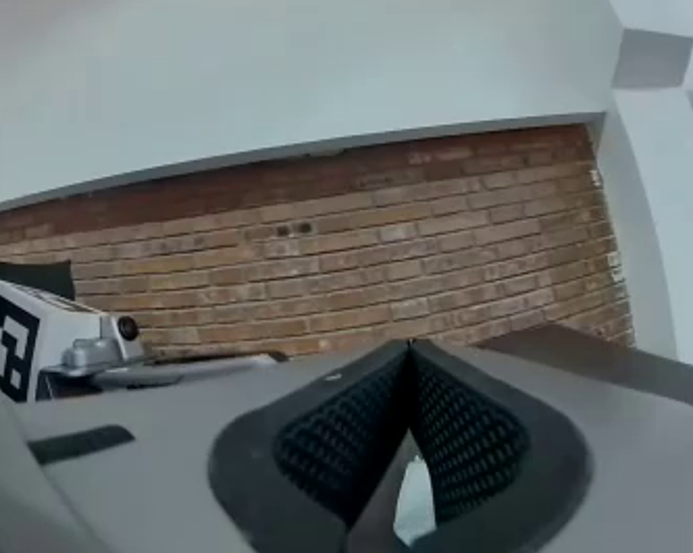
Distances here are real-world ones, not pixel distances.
Prompt: What distance separates the point at column 431, row 94 from the point at column 171, row 94?
Response: 86.3 centimeters

Prompt: What distance separates the point at column 379, row 23 from the point at column 679, row 179?
Response: 117.4 centimeters

Prompt: What distance separates the point at column 519, row 215 from the point at column 311, row 142?
Response: 70.9 centimeters

Prompt: camera to the point at column 311, row 142 distance pls
Response: 85.4 centimeters

Prompt: How far back from the lens is the point at column 519, row 215?
Response: 92.0 centimeters

Prompt: Check whether the distance from the camera to the point at column 679, row 179 exceeds 200 centimeters.
Response: no

Prompt: Where along the depth axis is the point at column 171, row 94, counting from the camera?
Response: 89.8 centimeters

